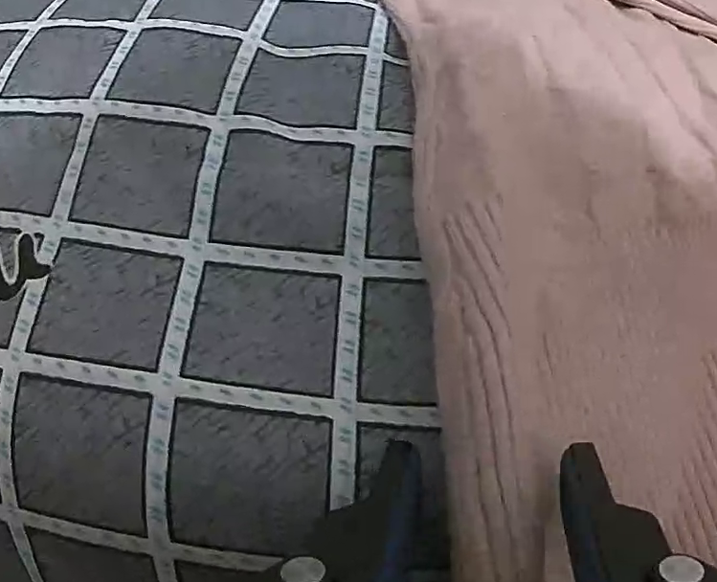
**Locate the pink knit sweater and estimate the distance from the camera (inches). Return JSON.**
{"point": [691, 221], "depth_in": 5.8}

**Work out whether the grey checked quilt seen at (117,221) or the point at (160,544) is the more distant one. Return JSON.**
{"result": "grey checked quilt seen at (117,221)"}

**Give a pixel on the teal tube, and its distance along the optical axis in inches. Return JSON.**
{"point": null, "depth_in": null}

